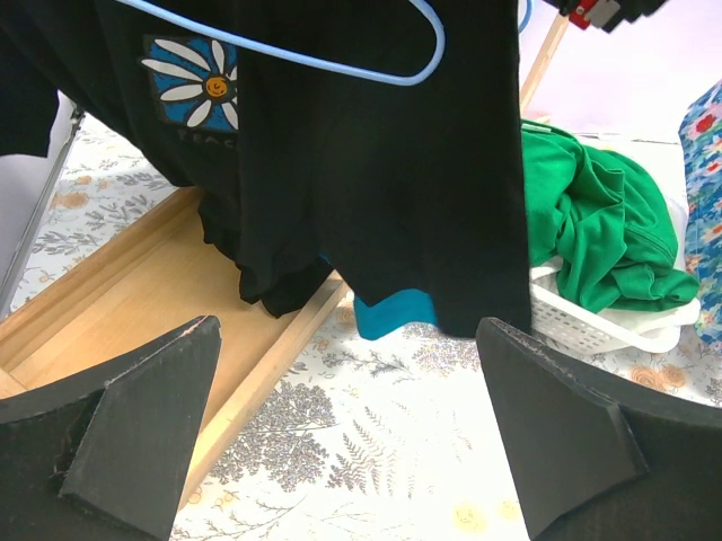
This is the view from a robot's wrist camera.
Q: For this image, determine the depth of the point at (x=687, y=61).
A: Roughly 0.754 m from the viewpoint.
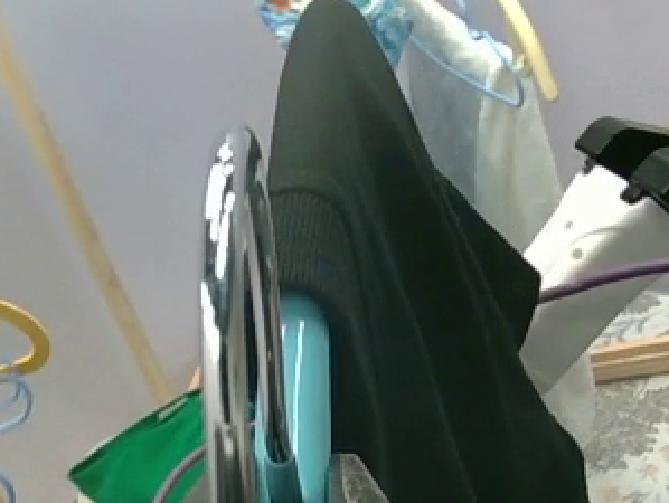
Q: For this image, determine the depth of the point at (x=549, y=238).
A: Roughly 0.509 m from the viewpoint.
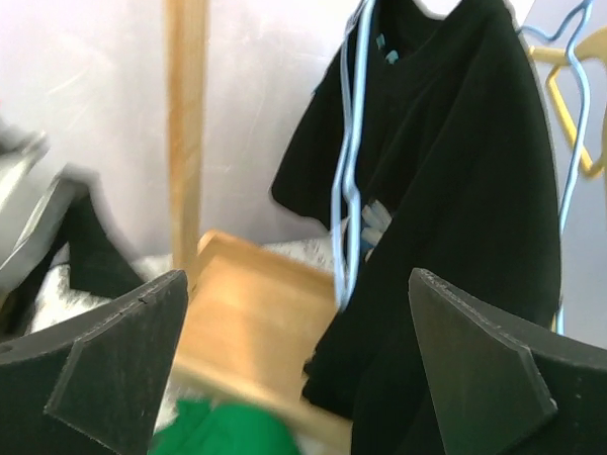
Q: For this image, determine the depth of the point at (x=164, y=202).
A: Roughly 0.644 m from the viewpoint.
